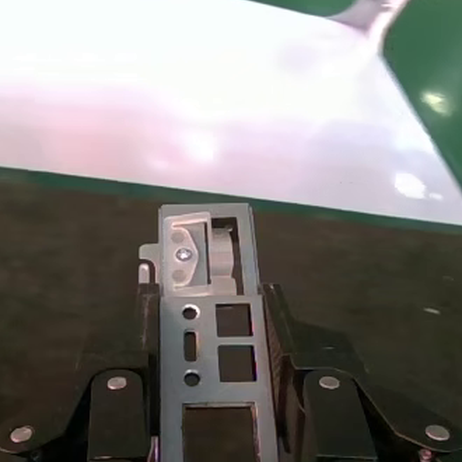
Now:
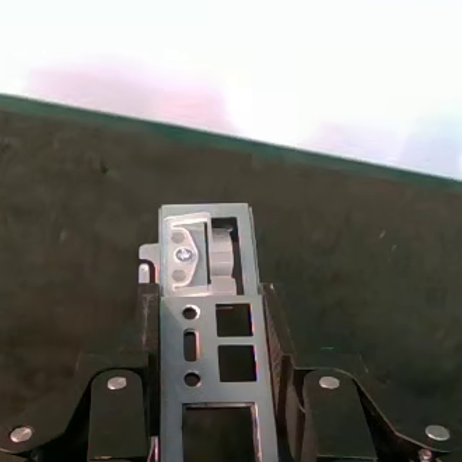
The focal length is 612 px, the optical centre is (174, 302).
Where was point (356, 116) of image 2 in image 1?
[244, 147]
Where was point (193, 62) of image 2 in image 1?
[83, 104]
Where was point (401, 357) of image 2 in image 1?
hidden
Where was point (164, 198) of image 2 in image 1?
[33, 243]
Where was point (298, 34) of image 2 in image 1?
[186, 72]
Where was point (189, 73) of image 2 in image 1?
[79, 115]
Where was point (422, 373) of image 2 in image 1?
hidden
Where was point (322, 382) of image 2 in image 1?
on the gripper
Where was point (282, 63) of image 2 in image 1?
[171, 101]
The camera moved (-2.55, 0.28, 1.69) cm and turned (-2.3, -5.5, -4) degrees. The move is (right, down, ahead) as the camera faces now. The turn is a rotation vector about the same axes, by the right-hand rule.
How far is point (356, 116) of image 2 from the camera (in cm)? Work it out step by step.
Same point in image 1: (244, 147)
Lens distortion: small
Without the rotation = (244, 147) rotated by (2.3, 5.5, 4) degrees = (317, 125)
Shift in x = 317 − 356 = -39 px
Pixels from centre = 317 − 174 = 143 px
Depth = (focal length × move right − pixels from centre × move ahead) ÷ shift = (612 × (-2.55) − 143 × 1.69) ÷ (-39) = (-1560.6 − 241.67) ÷ (-39) = -1802.27 ÷ (-39) = 46.2 cm
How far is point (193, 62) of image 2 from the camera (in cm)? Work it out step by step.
Same point in image 1: (83, 104)
Lens distortion: small
Without the rotation = (83, 104) rotated by (2.3, 5.5, 4) degrees = (156, 74)
Shift in x = 156 − 193 = -37 px
Pixels from centre = 156 − 174 = -18 px
Depth = (focal length × move right − pixels from centre × move ahead) ÷ shift = (612 × (-2.55) − (-18) × 1.69) ÷ (-37) = (-1560.6 − (-30.42)) ÷ (-37) = -1530.18 ÷ (-37) = 41.4 cm
